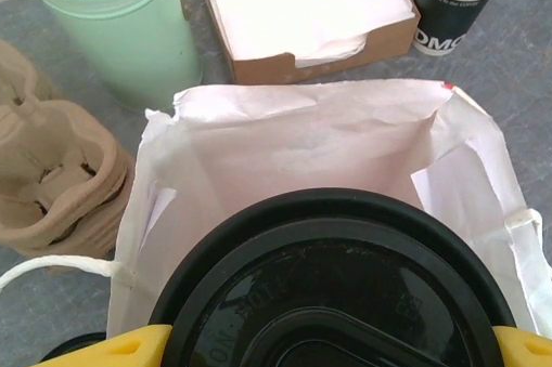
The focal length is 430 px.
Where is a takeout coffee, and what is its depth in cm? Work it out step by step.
Location: (332, 306)
Opposite edges: (150, 320), (513, 320)
Apparent size = 513 − 150 = 363 px
True size ≈ 8.0 cm
Distance = focal length × true size ÷ apparent size = 430 × 8.0 ÷ 363 = 9.5 cm
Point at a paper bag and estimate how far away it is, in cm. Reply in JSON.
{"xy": [308, 139], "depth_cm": 18.7}
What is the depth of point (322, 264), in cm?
9.0
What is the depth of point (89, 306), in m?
0.38
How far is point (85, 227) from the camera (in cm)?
31.3
